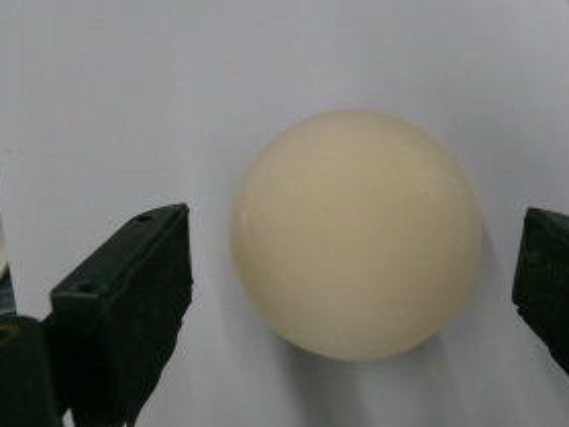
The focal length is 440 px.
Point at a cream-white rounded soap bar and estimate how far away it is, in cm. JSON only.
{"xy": [355, 219], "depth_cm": 11.2}
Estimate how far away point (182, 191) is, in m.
0.149
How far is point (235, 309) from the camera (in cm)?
14.1
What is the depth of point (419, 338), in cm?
10.6
